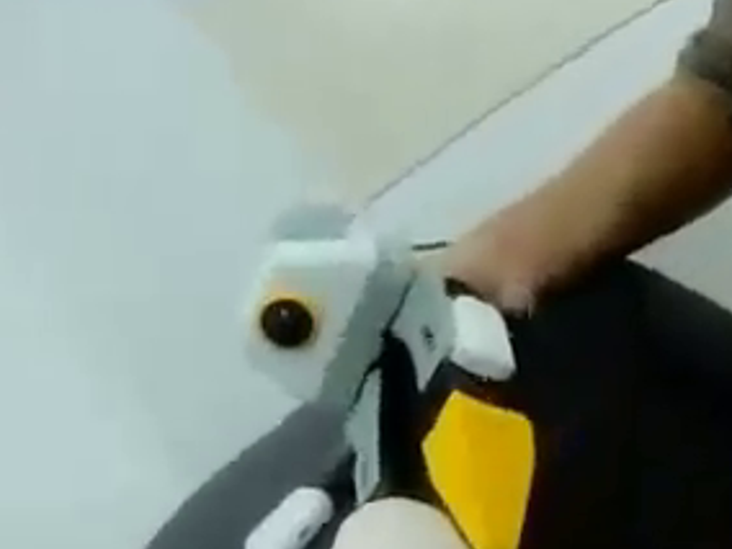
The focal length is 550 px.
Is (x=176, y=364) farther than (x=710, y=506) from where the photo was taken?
Yes

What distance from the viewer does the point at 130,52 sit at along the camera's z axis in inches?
26.51

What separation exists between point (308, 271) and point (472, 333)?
0.253 ft

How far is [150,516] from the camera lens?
2.322 feet

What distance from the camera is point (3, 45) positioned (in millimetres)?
691

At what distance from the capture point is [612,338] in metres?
0.224

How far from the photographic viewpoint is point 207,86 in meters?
0.670

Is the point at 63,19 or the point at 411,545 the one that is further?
the point at 63,19

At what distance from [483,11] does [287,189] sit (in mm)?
330

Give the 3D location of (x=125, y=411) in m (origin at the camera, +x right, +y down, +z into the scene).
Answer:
(-0.379, 0.199, 0.771)

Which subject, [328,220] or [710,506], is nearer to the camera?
[710,506]

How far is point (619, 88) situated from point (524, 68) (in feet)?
0.402

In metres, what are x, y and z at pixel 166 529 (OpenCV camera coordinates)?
(-0.284, 0.339, 0.656)

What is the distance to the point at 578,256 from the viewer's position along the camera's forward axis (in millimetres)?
279

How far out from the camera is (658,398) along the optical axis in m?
0.161

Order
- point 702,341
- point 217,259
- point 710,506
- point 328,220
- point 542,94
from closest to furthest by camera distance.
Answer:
point 710,506 → point 702,341 → point 328,220 → point 542,94 → point 217,259

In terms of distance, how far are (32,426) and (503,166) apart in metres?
0.711

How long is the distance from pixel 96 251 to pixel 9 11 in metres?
0.456

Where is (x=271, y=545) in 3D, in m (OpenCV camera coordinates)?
(-0.053, 0.142, 0.263)

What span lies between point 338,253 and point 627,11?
0.593 meters

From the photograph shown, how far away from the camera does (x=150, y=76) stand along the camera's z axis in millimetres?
676

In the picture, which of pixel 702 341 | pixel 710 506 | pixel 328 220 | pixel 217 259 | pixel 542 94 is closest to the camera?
pixel 710 506

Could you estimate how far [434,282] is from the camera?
0.209 m
